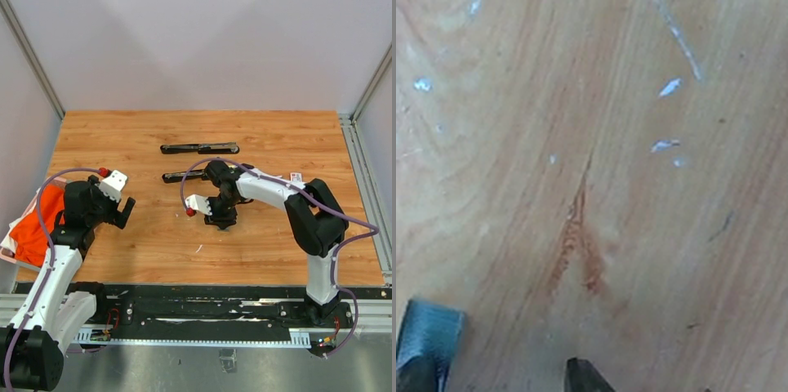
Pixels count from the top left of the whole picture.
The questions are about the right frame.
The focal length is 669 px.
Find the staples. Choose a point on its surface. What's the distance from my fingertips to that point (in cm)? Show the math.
Where the fingertips would meet: pixel (498, 374), depth ≈ 14.9 cm
Staples: pixel (436, 331), depth ≈ 14.7 cm
Ahead = object depth - fingertip depth = 14.7 - 14.9 = -0.2 cm
Right of the fingertips ≈ -1.4 cm
Down from the fingertips ≈ -1.0 cm
Straight-line distance = sqrt(ahead^2 + right^2 + down^2) = sqrt((-0.2)^2 + (-1.4)^2 + (-1.0)^2) = 1.7 cm
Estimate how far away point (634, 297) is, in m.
0.142
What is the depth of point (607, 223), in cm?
13.4
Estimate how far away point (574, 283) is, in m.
0.141
